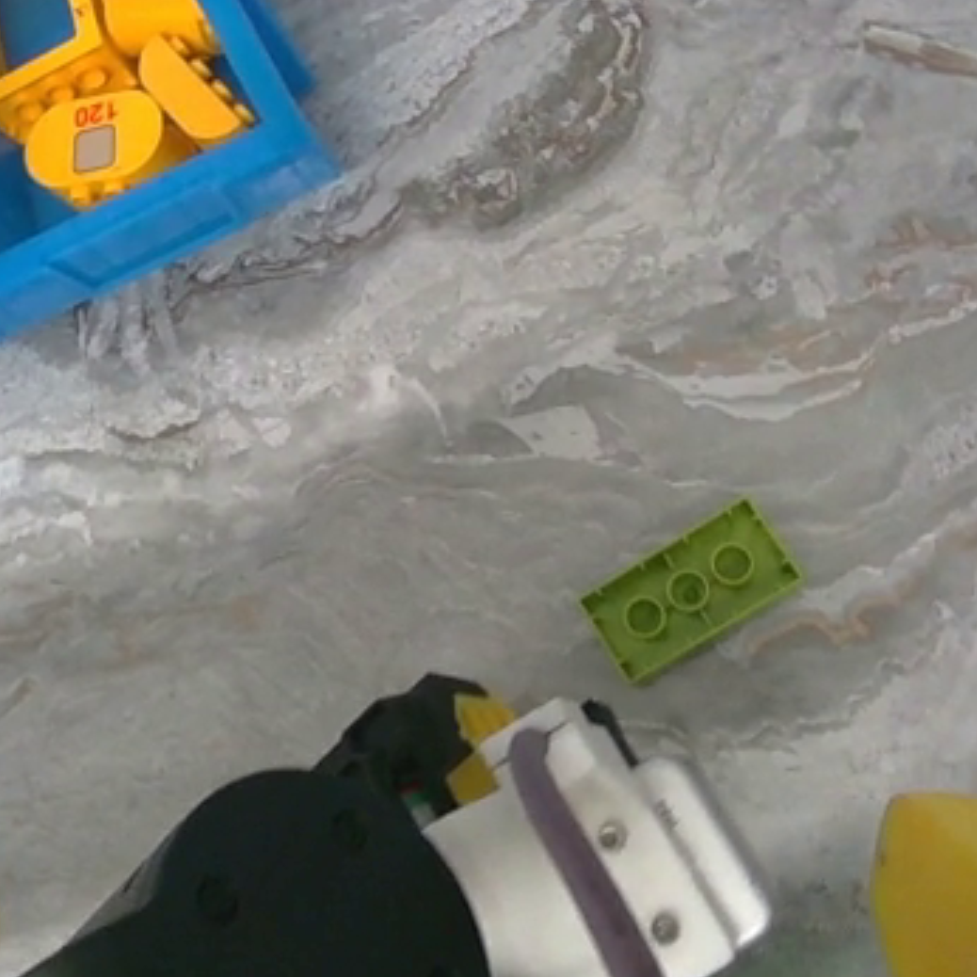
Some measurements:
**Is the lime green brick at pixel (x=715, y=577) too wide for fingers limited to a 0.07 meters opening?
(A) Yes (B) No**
B

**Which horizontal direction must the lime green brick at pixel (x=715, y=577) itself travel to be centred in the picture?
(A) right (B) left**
B

